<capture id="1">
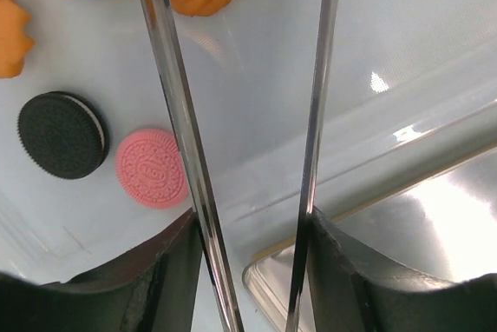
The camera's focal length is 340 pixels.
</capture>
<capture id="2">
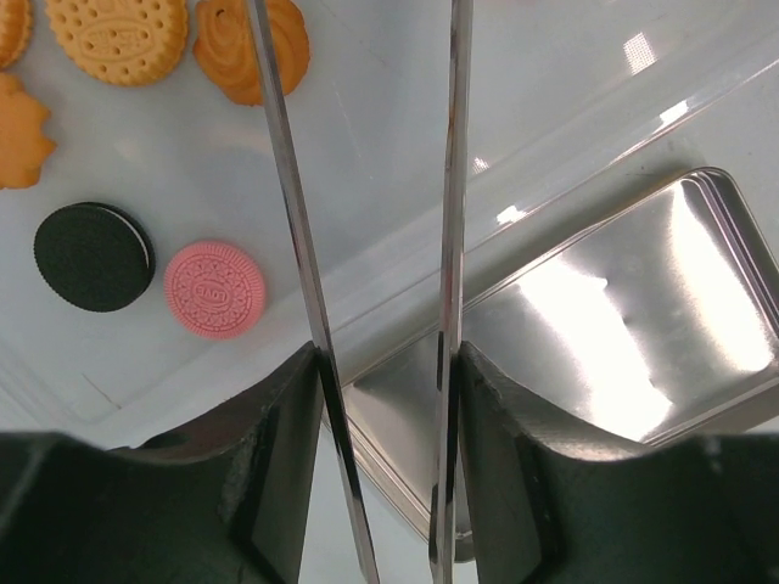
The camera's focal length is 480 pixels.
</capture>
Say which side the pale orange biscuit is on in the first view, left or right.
left
